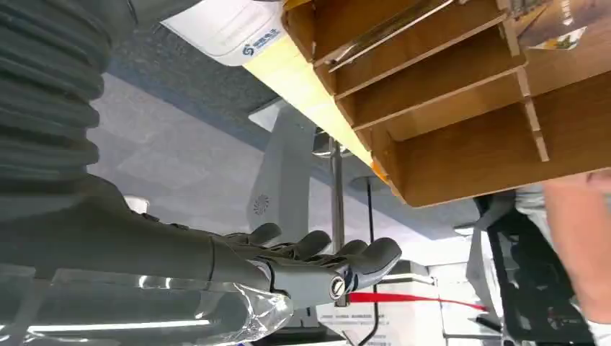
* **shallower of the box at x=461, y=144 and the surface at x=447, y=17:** The surface at x=447, y=17.
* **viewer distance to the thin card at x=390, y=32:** 16.3 cm.
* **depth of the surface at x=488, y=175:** 21.3 cm.
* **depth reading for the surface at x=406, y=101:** 19.1 cm.
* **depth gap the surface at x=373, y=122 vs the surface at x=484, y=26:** 5.3 cm.
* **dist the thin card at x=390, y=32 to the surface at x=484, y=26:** 4.4 cm.
